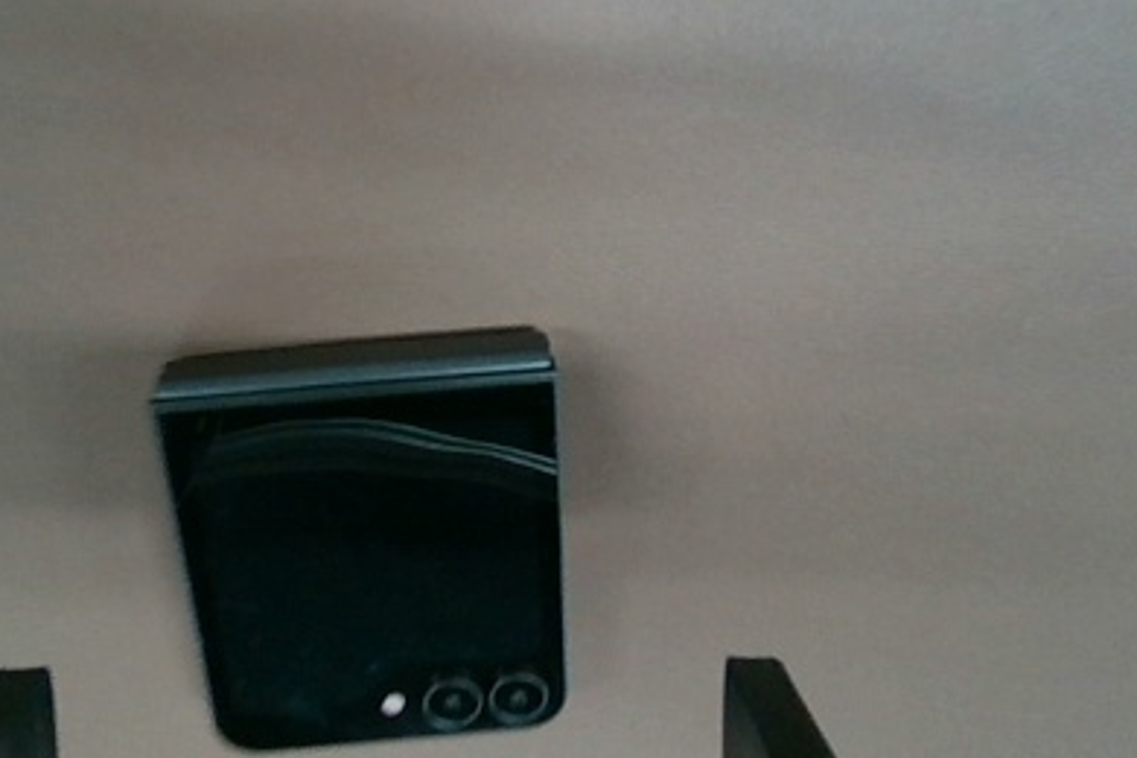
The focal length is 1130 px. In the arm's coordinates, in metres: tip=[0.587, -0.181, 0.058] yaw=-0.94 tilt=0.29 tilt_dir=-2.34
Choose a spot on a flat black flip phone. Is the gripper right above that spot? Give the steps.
Flat black flip phone: at (365, 537)
Spot straight below the gripper: (396, 497)
Error right in the picture ≈ -0.006 m
Error up in the picture ≈ -0.008 m
Picture right, in the arm's axes = (cos(yaw), sin(yaw)) = (cos(-0.94), sin(-0.94)) = (0.590, -0.808)
Picture up, in the arm's axes = (-sin(yaw), cos(yaw)) = (0.808, 0.590)
Move = error right × picture right + error up × picture up = -0.006 × (0.590, -0.808) + (-0.008) × (0.808, 0.590) = (-0.010, 0.000) m
New position = tip + move = (0.587, -0.181) + (-0.010, 0.000) = (0.577, -0.181) m
Length of the move = √((-0.010)² + 0.000²) = 0.010 m
Lined up (within 0.02 m)? 0.010 < 0.02, so yes
